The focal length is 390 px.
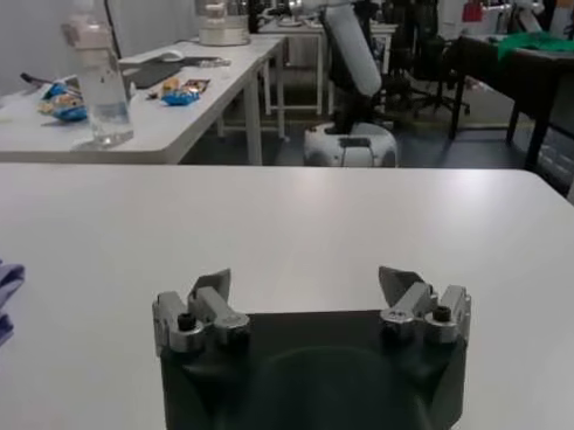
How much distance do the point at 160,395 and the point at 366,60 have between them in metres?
2.111

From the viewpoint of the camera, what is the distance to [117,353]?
0.980 feet

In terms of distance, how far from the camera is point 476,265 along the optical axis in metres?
0.368

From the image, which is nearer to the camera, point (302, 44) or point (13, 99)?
point (13, 99)

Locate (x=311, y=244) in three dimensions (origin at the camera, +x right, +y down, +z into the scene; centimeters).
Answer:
(2.7, 3.2, 41.3)

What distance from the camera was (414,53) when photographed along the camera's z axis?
352.9 cm

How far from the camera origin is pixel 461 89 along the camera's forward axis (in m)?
2.837

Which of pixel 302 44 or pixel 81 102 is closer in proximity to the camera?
pixel 81 102

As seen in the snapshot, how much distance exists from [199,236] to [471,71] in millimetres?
2649

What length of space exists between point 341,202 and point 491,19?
5.455 meters

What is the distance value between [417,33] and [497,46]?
1.472 m

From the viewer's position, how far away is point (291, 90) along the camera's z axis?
4466 mm

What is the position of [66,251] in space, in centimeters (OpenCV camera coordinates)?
(-23.0, 3.9, 42.0)

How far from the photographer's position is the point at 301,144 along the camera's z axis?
3.076m

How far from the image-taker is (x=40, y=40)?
2221 millimetres

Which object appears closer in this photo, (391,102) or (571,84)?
(571,84)

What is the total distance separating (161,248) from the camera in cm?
41.8

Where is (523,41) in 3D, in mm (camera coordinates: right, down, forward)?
(1385, -1018, 2171)

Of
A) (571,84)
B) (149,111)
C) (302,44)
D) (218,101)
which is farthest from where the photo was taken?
(302,44)

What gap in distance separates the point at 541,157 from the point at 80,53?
2.914m

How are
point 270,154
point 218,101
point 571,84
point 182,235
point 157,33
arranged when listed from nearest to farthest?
point 182,235, point 218,101, point 571,84, point 270,154, point 157,33

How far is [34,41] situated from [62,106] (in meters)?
1.668

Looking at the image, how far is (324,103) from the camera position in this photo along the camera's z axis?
4.005 meters
